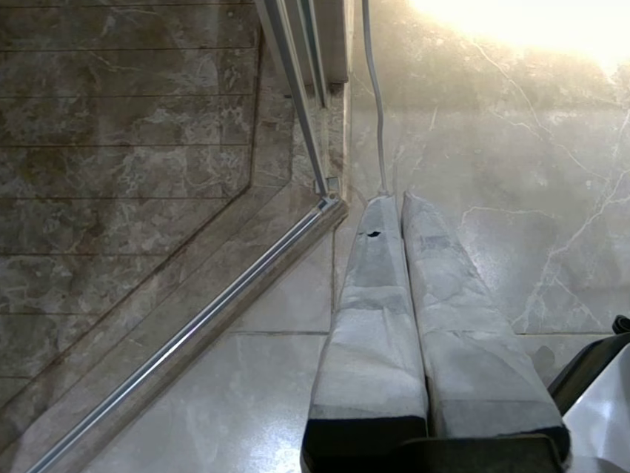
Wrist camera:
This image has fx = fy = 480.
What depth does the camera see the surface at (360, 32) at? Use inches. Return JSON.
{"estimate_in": 28}
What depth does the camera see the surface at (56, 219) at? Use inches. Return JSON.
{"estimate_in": 25}
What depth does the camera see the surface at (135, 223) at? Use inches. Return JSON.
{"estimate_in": 25}
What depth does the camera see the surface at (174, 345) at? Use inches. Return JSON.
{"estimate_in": 23}
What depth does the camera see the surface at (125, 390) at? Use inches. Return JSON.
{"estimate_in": 23}
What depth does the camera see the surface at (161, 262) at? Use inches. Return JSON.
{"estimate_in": 24}
